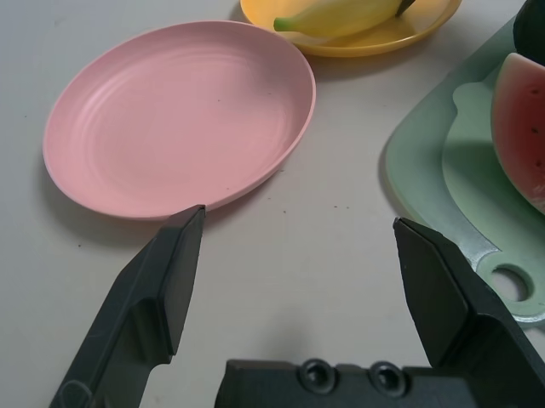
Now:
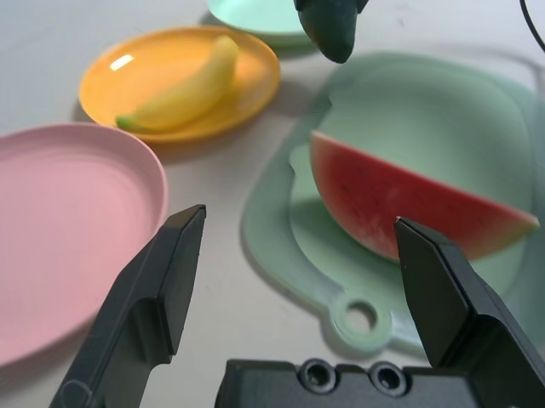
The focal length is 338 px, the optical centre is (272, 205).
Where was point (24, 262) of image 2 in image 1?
[175, 145]
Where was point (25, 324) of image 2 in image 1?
[171, 197]
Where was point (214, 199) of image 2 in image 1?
[359, 124]
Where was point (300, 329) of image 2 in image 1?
hidden
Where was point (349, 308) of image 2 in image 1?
[496, 270]
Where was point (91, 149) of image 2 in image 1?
[245, 52]
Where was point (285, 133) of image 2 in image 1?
[454, 65]
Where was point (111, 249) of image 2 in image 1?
[251, 150]
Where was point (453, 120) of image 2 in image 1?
out of view
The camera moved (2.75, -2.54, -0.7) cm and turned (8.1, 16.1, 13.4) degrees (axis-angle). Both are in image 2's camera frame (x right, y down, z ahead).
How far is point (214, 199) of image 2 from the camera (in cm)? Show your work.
Match in image 1: (359, 124)
Lens distortion: small
Without the rotation = (359, 124) rotated by (-8.1, -16.1, -13.4) degrees = (247, 168)
Parallax in x = 247 - 214 = 33 px
Pixels from centre = 247 - 272 = -25 px
Depth = (focal length * move right - pixels from centre * move ahead) / parallax = (338 * 2.75 - (-25) * (-0.7)) / 33 = (929.5 - 17.5) / 33 = 912 / 33 = 27.6 cm
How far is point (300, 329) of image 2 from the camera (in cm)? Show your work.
Match in image 1: hidden, so can't triangulate
Depth by eye ≈ 20.6 cm
